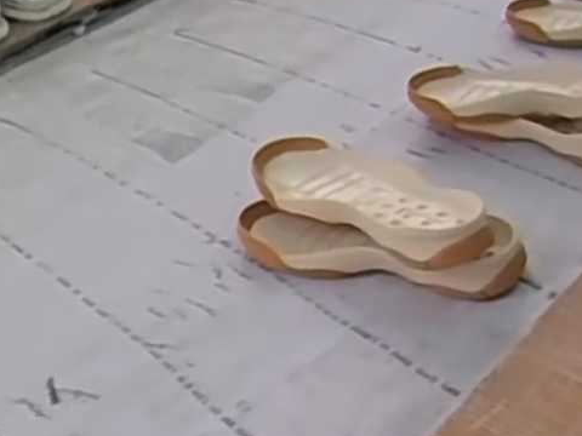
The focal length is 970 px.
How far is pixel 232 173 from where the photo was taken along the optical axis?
97.0 cm

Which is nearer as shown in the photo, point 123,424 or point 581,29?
point 123,424

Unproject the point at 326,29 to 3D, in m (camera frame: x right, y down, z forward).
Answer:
(0.045, -0.239, 1.222)

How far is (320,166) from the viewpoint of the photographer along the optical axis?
0.888 metres

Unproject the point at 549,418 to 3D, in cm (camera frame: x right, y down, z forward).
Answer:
(16.5, 12.8, 61.5)

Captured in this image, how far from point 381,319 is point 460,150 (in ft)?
0.832

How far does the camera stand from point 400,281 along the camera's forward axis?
800mm

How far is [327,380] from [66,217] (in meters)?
0.365

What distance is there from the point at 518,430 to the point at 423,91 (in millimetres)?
444

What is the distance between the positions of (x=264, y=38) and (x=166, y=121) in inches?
8.51

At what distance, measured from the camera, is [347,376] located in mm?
724

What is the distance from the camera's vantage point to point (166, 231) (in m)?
0.912

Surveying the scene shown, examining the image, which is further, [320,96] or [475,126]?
[320,96]

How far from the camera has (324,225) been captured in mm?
843

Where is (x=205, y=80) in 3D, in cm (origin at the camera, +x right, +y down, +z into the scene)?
(-10.1, -16.3, 115.5)

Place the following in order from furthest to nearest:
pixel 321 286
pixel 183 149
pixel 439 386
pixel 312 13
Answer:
pixel 312 13, pixel 183 149, pixel 321 286, pixel 439 386

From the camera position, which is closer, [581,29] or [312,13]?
[581,29]

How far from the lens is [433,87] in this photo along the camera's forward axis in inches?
38.32

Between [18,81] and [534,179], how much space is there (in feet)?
2.189

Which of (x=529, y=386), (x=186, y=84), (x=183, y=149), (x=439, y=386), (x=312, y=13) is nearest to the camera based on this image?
(x=529, y=386)

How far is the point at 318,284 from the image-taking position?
0.814 metres

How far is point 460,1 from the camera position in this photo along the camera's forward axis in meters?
1.213

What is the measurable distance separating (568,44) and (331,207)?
443mm
